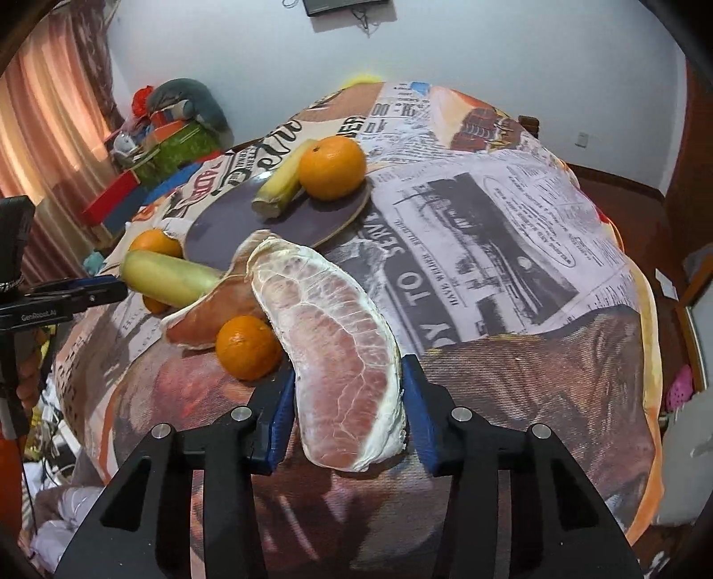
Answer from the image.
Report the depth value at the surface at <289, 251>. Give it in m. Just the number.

0.135

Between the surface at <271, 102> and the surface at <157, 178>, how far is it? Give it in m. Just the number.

0.828

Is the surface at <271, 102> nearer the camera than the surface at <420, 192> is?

no

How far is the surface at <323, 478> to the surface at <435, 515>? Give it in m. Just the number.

0.053

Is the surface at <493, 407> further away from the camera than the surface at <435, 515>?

yes

